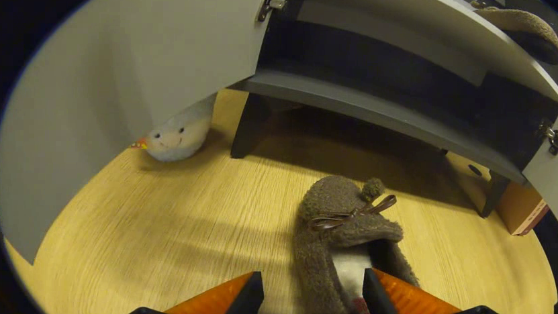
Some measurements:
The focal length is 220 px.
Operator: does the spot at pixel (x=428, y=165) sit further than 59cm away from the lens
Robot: Nope
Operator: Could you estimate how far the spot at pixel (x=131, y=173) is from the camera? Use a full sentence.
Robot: The camera is separated from the spot at pixel (x=131, y=173) by 25.9cm.
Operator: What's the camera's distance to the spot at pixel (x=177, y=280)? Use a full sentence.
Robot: Looking through the camera, the spot at pixel (x=177, y=280) is about 15.1cm away.
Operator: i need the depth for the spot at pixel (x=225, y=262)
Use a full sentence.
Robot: As far as I can tell, the spot at pixel (x=225, y=262) is 17.6cm from the camera.
